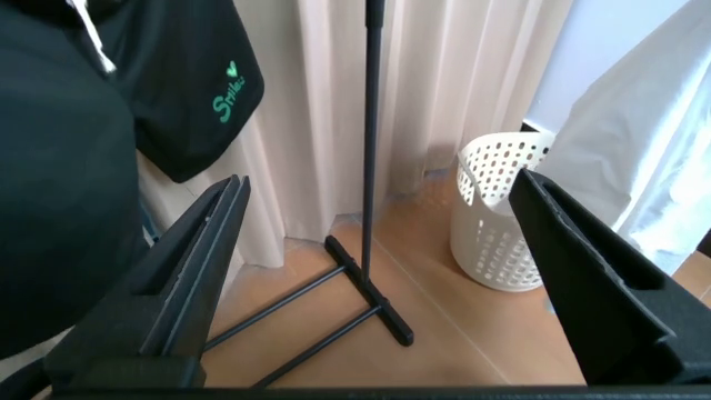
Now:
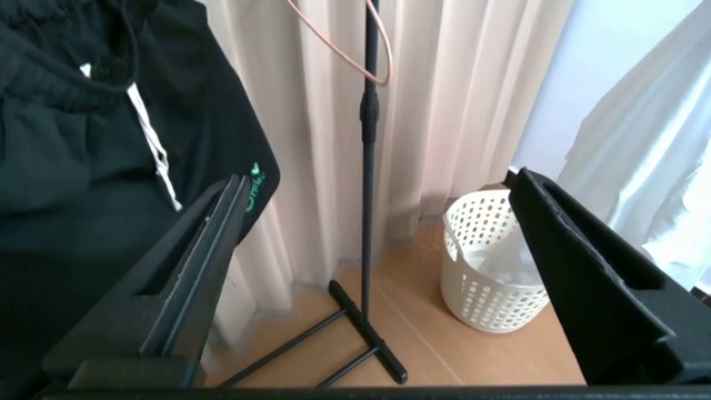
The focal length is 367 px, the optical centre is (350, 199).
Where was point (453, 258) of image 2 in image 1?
[469, 201]
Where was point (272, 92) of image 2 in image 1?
out of view
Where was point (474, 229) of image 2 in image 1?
[488, 180]
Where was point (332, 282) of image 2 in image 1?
[329, 238]
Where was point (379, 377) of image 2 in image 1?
[381, 338]
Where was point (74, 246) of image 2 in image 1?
out of view
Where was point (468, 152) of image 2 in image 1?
[481, 97]
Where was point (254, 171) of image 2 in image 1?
[231, 72]
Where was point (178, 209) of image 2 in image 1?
[107, 66]
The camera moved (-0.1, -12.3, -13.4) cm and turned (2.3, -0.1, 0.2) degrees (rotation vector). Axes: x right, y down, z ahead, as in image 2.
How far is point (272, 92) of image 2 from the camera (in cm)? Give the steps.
Match in image 1: out of view, so can't triangulate
Estimated depth ≈ 77.0 cm
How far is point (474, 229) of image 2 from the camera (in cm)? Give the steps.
Match in image 1: (488, 180)
Lens distortion: small
With the camera's turn undone = (488, 180) rotated by (-2.3, 0.1, -0.2) degrees = (489, 194)
Disparity in y = 194 - 229 = -35 px
Pixels from centre = 194 - 199 = -5 px
Depth = (focal length * move down - pixels from centre * move ahead) / disparity = (367 * (-12.3) - (-5) * (-13.4)) / (-35) = (-4514.1 - 67) / (-35) = -4581.1 / (-35) = 130.9 cm
